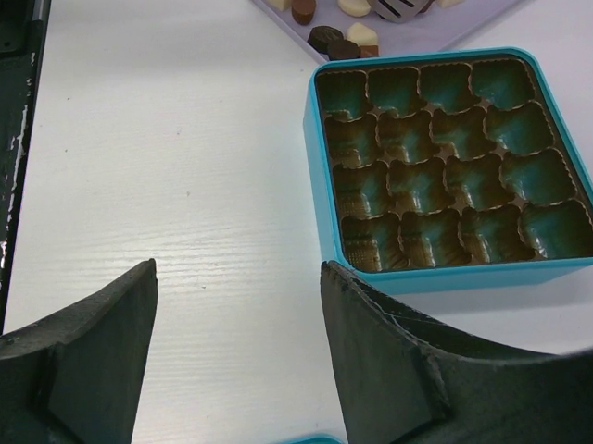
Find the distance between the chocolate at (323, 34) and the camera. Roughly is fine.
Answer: 39 cm or so.
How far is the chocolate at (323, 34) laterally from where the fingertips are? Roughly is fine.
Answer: 8 cm to the right or so.
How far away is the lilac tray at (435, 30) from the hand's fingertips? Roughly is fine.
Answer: About 39 cm.
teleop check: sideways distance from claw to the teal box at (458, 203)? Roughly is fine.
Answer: It's 16 cm to the right.
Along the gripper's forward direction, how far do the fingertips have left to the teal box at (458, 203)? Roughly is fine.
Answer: 11 cm more.
